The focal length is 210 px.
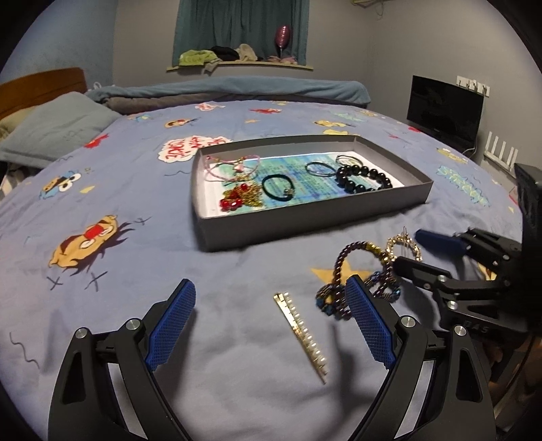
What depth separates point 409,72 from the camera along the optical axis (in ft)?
3.946

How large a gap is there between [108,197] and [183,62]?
7.065 ft

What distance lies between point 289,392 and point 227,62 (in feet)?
8.021

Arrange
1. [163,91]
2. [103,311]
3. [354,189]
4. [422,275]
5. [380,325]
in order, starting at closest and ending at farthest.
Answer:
[380,325] < [103,311] < [422,275] < [354,189] < [163,91]

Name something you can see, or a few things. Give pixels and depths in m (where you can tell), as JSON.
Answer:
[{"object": "dark green hair tie", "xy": [278, 189]}, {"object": "folded blue blanket", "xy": [220, 88], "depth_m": 0.953}, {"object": "teal curtain", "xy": [240, 26]}, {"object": "shallow grey box", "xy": [305, 221], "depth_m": 0.177}, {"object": "bedsheet", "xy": [135, 189], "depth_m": 0.247}, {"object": "dark screen", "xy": [444, 108]}]

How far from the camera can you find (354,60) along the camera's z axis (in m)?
1.830

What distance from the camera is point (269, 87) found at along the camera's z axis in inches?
40.21

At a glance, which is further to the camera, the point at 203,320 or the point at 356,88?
the point at 356,88

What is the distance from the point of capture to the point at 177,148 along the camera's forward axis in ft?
1.200

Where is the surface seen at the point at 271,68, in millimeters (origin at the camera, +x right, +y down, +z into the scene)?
(2, -1709, 1839)

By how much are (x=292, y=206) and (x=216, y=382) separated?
135mm

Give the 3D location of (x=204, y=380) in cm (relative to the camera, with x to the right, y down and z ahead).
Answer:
(-3.8, 8.9, 9.0)

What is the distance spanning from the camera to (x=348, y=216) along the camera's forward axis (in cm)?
19.3

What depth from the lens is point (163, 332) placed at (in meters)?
0.071

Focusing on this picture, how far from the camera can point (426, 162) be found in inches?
15.05

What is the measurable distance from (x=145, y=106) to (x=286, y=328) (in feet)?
4.020

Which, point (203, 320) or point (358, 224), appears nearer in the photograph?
point (203, 320)

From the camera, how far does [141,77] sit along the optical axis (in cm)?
147.9
